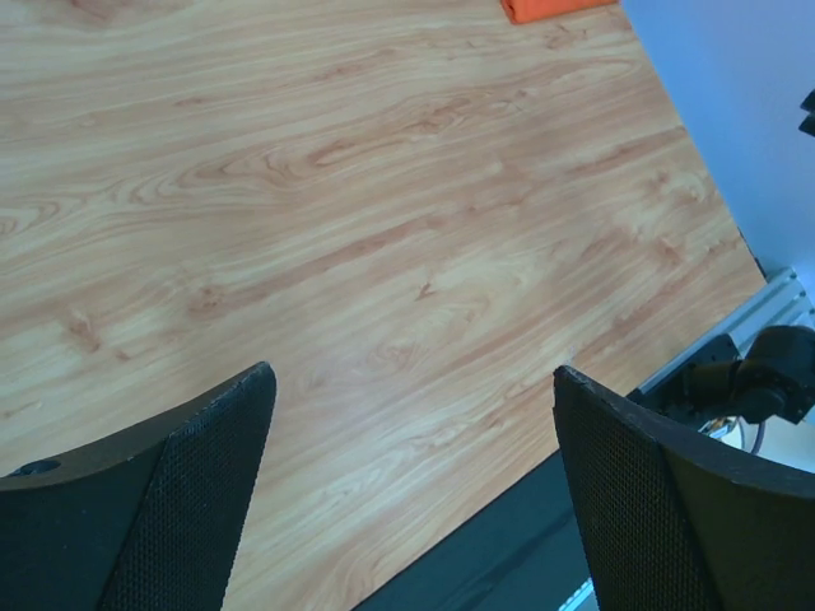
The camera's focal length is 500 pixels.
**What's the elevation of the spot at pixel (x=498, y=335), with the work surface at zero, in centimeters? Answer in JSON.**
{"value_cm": 0.0}

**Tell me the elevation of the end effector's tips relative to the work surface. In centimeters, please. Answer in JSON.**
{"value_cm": 28.5}

